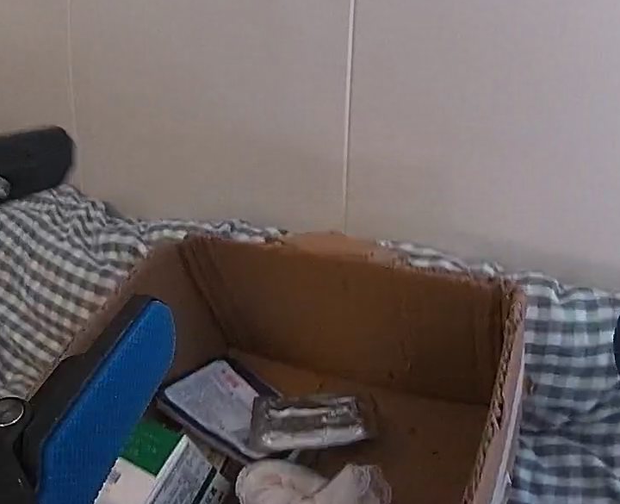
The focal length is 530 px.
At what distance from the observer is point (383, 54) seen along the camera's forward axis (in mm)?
380

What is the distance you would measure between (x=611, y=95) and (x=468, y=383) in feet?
0.750

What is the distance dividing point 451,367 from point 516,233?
12.3cm

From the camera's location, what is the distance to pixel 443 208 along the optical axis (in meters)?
0.425

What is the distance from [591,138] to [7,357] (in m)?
0.560

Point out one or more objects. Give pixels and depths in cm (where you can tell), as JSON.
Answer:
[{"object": "silver blister pack", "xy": [312, 419], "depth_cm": 38.1}, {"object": "open cardboard box", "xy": [484, 397]}, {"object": "green-and-white carton", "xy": [161, 492], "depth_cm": 28.4}, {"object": "crumpled white lace cloth", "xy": [312, 496]}]

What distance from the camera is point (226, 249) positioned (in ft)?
1.232

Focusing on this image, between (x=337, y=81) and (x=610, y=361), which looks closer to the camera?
(x=610, y=361)

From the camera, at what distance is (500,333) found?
0.311 m

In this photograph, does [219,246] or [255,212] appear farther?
[255,212]

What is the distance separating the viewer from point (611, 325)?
12.80 inches

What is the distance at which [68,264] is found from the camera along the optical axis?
19.92 inches

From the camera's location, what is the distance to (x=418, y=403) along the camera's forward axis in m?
0.398

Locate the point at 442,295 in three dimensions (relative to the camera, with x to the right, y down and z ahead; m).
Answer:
(0.079, 0.027, 0.316)

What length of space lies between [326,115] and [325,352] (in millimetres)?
193

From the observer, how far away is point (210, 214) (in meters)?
0.544

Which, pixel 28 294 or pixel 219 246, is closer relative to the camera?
pixel 219 246

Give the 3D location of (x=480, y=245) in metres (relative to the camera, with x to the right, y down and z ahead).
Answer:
(0.140, -0.003, 0.422)
